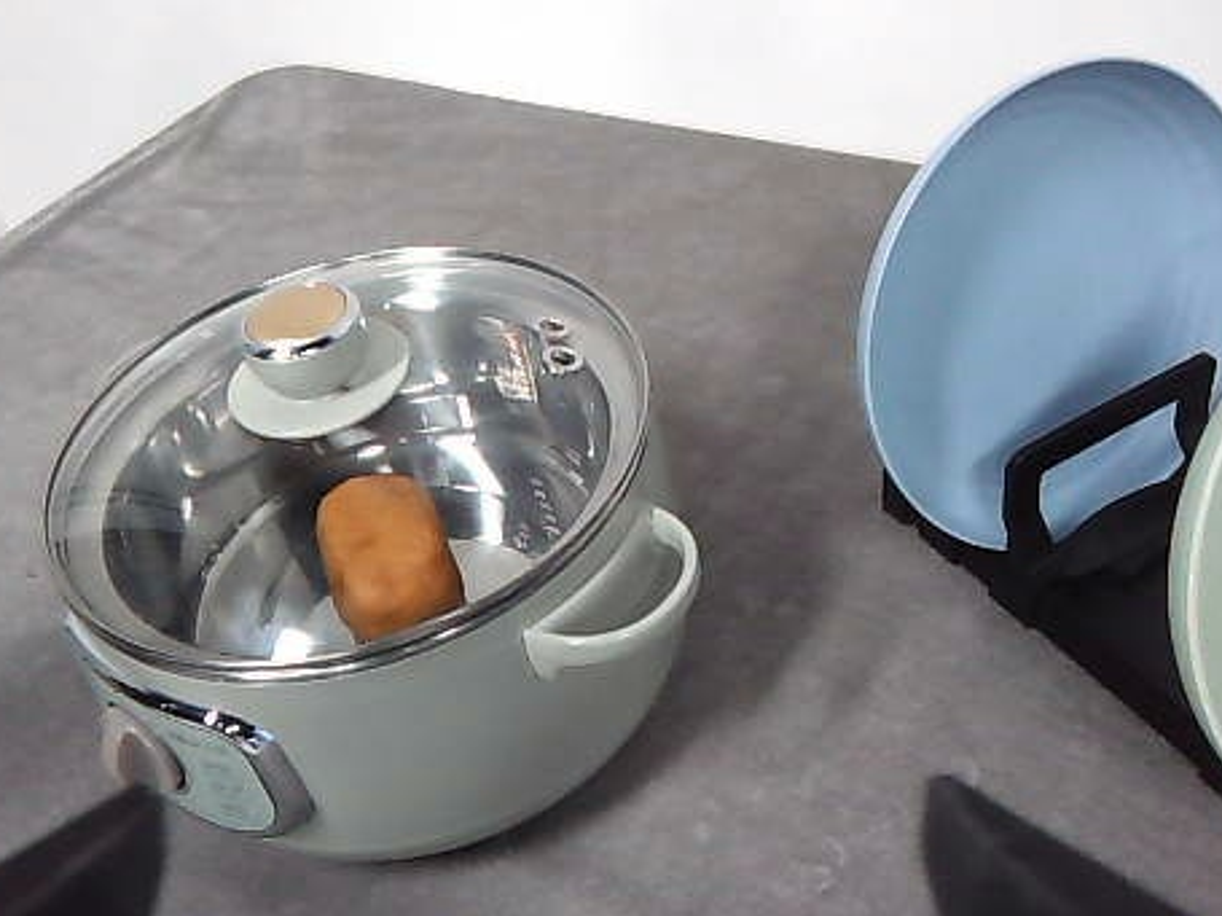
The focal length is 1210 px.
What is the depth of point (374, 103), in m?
0.998
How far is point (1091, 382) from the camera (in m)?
0.531
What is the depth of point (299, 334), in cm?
43.4
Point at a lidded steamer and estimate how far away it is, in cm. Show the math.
Pixel: (441, 753)
Endpoints: (74, 641), (664, 478)
Apparent span = sqrt((664 - 74)^2 + (641 - 478)^2) = 612 px
True span ≈ 22.5 cm
Depth = focal length * true span / apparent span = 1210 * 22.5 / 612 = 44.5 cm
